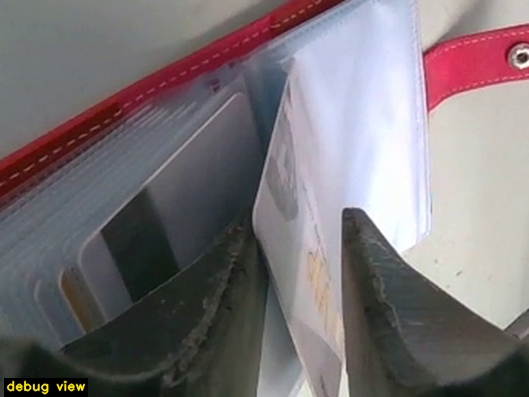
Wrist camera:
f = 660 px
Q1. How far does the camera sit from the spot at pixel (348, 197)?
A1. Seen from the camera, the spot at pixel (348, 197) lies at a depth of 17.9 centimetres.

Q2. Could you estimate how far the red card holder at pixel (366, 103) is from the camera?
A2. Relative to the camera, the red card holder at pixel (366, 103) sits at a depth of 17.6 centimetres.

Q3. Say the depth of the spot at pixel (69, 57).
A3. Measured from the camera, the spot at pixel (69, 57) is 12.7 centimetres away.

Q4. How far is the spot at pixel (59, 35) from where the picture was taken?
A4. The distance from the camera to the spot at pixel (59, 35) comes out to 12.4 centimetres.

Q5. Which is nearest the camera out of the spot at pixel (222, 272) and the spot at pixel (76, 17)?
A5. Weighing the spot at pixel (222, 272) against the spot at pixel (76, 17) for camera distance, the nearer is the spot at pixel (222, 272).

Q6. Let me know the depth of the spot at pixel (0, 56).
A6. The z-distance from the camera to the spot at pixel (0, 56) is 11.8 centimetres.

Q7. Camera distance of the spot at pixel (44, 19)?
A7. Judging by eye, the spot at pixel (44, 19) is 12.1 centimetres from the camera.

